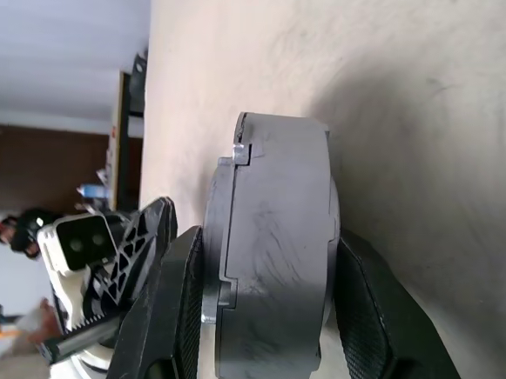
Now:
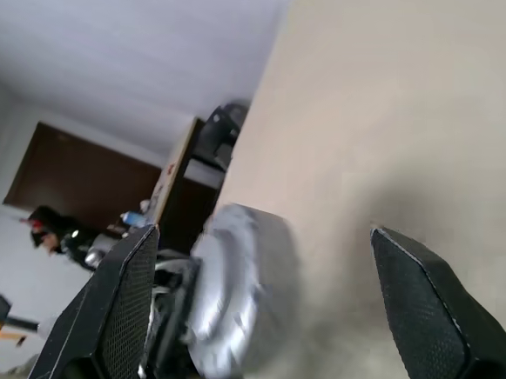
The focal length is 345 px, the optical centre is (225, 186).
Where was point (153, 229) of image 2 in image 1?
on the gripper
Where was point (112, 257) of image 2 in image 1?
on the gripper
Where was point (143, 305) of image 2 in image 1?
on the gripper
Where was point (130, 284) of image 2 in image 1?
on the gripper
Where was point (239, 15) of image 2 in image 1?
out of view
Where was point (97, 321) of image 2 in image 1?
on the gripper
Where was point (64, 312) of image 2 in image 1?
on the gripper
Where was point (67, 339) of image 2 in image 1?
on the gripper
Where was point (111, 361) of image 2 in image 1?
on the gripper
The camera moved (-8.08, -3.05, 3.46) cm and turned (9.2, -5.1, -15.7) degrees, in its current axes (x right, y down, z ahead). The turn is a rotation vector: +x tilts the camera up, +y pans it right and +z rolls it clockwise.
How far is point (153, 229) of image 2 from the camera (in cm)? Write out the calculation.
Same point in image 1: it moves with the camera, so can't triangulate
Depth ~ 10.0 cm
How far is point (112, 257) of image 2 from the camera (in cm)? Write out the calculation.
Same point in image 1: it moves with the camera, so can't triangulate
Depth ~ 8.3 cm
